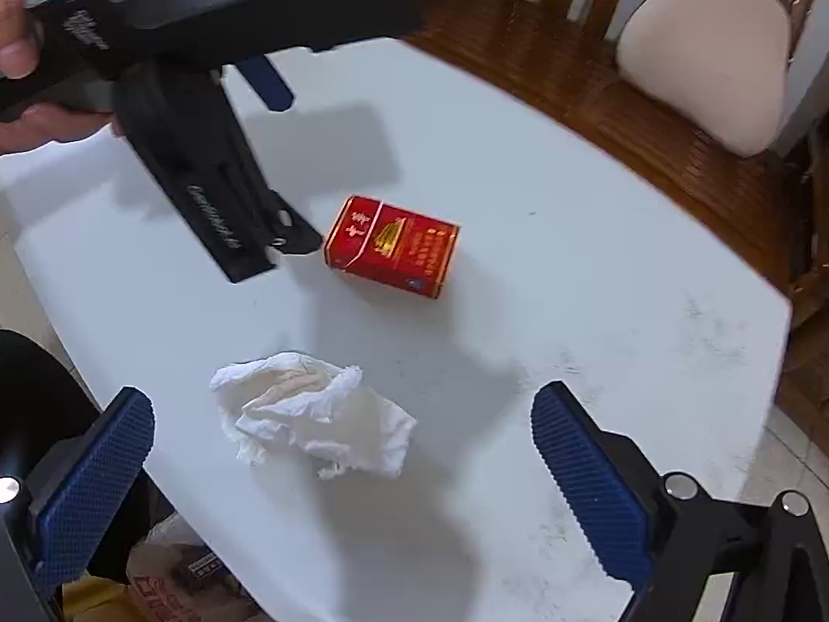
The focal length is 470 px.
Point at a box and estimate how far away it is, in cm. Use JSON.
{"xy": [378, 242], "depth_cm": 33.4}
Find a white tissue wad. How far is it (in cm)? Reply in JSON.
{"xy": [280, 401], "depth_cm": 25.1}
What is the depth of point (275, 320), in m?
0.323
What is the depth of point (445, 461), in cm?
26.8
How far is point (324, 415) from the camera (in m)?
0.255
